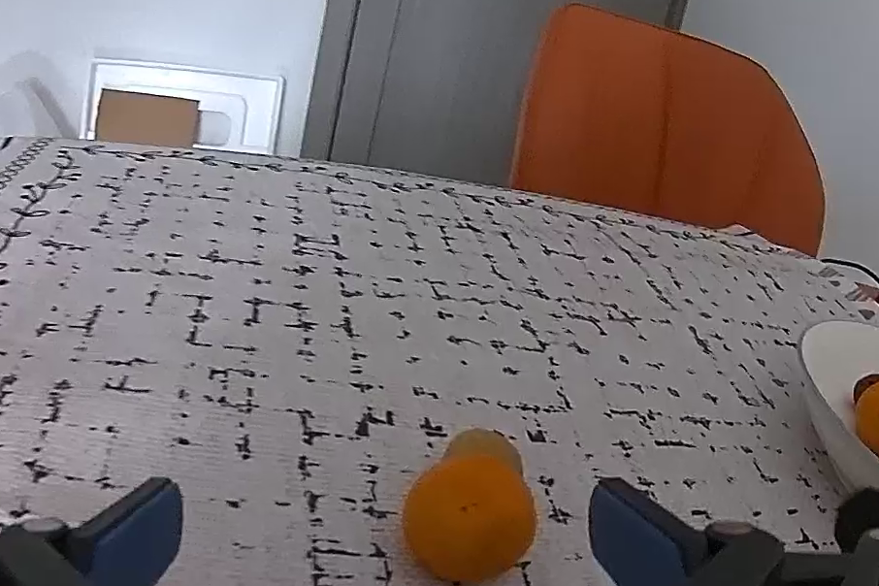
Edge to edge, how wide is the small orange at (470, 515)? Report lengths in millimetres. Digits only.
38
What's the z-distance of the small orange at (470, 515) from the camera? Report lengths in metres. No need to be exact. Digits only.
0.20
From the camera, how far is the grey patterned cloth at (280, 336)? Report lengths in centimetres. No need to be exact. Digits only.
30
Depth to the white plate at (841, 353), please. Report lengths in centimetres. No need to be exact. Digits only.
35
